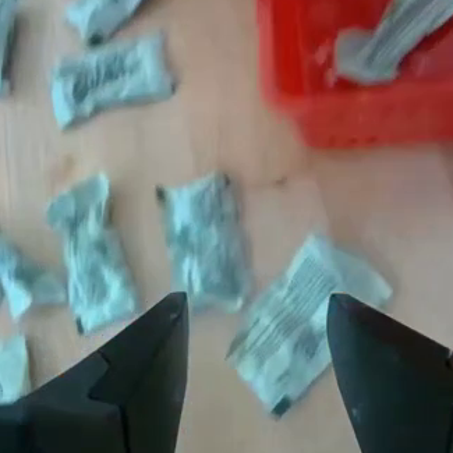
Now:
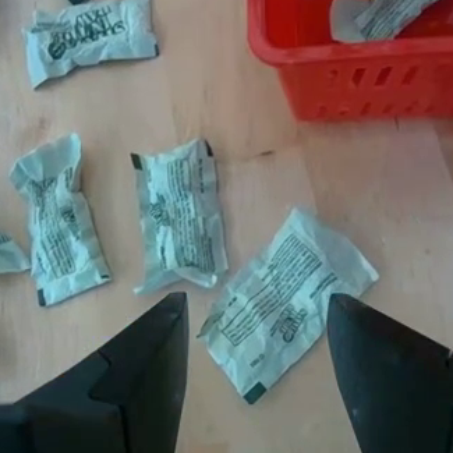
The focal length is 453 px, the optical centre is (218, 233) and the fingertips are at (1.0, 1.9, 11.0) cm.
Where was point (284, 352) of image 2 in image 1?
[307, 367]
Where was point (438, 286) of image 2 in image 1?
[447, 299]
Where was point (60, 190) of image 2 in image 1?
[92, 225]
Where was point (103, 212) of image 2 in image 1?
[132, 242]
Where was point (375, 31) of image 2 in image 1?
[376, 62]
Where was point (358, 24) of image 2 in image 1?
[361, 57]
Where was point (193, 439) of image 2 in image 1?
out of view
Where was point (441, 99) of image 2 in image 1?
[442, 127]
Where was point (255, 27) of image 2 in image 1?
[267, 78]
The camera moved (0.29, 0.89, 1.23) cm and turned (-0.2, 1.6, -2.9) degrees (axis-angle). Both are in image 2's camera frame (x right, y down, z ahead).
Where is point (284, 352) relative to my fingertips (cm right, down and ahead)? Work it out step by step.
In image 1: (307, 367)
Lens distortion: small
Without the rotation = (307, 367) rotated by (0.2, -1.6, 2.9) degrees = (287, 369)
Disparity in y = 369 − 352 = 17 px
Pixels from centre = 369 − 233 = 136 px
Depth = (focal length × move down − pixels from centre × move ahead) ÷ disparity = (453 × 0.89 − 136 × 1.23) ÷ 17 = (403.17 − 167.28) ÷ 17 = 235.89 ÷ 17 = 13.9 cm
Right of the camera = (x − centre x) × depth ÷ focal length = (284 − 218) × 13.9 ÷ 453 = 2.0 cm
Down from the camera = (y − centre y) × depth ÷ focal length = (352 − 233) × 13.9 ÷ 453 = 3.7 cm
Offset = (right, down, depth) − fingertips = (2.0, 3.7, 13.9) − (1.0, 1.9, 11.0) = (1.0, 1.8, 2.9) cm
Would closing now pinch that exact spot? no
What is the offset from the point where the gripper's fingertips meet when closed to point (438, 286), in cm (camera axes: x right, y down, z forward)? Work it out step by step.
In image 1: (447, 299)
Lens distortion: small
Without the rotation = (447, 299) rotated by (0.2, -1.6, 2.9) degrees = (428, 308)
Disparity in y = 308 − 286 = 22 px
Pixels from centre = 308 − 233 = 75 px
Depth = (focal length × move down − pixels from centre × move ahead) ÷ disparity = (453 × 0.89 − 75 × 1.23) ÷ 22 = (403.17 − 92.25) ÷ 22 = 310.92 ÷ 22 = 14.1 cm
Right of the camera = (x − centre x) × depth ÷ focal length = (438 − 218) × 14.1 ÷ 453 = 6.8 cm
Down from the camera = (y − centre y) × depth ÷ focal length = (286 − 233) × 14.1 ÷ 453 = 1.6 cm
Offset = (right, down, depth) − fingertips = (6.8, 1.6, 14.1) − (1.0, 1.9, 11.0) = (5.8, -0.3, 3.1) cm
Would closing now pinch that exact spot? no
